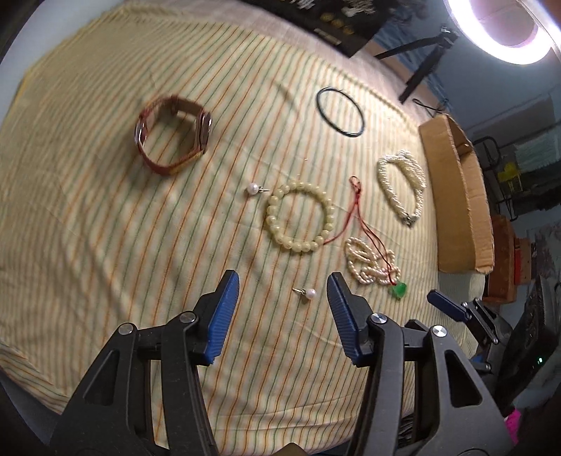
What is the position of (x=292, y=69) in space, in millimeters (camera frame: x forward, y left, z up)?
(207, -14, 177)

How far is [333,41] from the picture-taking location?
0.835 ft

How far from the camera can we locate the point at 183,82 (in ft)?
0.497

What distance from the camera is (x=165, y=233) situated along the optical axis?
0.435ft

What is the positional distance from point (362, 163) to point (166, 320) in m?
0.234

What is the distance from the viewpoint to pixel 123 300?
11.2cm

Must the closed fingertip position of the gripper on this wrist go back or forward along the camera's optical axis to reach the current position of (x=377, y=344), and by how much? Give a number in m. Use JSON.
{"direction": "back", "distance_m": 0.069}

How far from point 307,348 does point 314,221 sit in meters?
0.108

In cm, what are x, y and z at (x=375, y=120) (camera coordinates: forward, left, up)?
(24.9, -12.8, 13.5)

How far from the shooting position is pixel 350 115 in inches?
9.07

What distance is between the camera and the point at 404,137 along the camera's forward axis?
0.273 metres

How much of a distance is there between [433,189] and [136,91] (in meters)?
0.396

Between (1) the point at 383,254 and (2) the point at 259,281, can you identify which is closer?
(2) the point at 259,281

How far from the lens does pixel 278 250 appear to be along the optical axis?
164 millimetres

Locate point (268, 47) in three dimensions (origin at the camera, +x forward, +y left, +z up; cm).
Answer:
(20.2, 1.5, 21.4)

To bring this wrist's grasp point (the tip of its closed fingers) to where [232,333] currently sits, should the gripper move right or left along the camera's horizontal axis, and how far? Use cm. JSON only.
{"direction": "left", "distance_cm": 3.5}

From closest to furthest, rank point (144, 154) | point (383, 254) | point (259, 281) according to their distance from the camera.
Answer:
point (144, 154)
point (259, 281)
point (383, 254)

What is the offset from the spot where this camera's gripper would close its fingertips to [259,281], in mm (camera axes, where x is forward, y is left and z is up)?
(24, 15, -9)

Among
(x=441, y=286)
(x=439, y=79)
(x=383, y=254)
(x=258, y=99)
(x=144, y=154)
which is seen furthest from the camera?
(x=439, y=79)

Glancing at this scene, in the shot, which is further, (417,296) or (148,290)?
(417,296)

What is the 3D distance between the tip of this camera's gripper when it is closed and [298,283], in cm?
4.1

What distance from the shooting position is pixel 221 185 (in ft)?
0.506

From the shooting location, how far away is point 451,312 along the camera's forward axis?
0.551 feet

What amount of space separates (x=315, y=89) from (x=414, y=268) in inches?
9.66

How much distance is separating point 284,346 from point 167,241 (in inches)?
4.65

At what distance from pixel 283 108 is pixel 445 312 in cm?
28.1

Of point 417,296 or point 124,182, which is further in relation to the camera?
point 417,296
